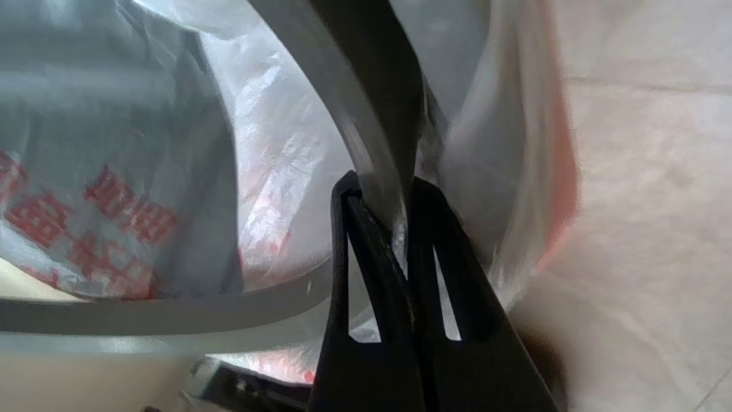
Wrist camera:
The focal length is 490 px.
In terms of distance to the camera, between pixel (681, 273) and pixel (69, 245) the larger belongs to pixel (681, 273).
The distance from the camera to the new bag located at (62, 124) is 21.3 cm.
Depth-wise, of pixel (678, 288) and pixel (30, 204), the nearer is pixel (30, 204).
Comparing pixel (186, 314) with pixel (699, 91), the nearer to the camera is pixel (186, 314).
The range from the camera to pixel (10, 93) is 20.7 cm.
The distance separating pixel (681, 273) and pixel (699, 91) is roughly 20.9 cm.
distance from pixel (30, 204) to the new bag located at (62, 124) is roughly 3.8 cm
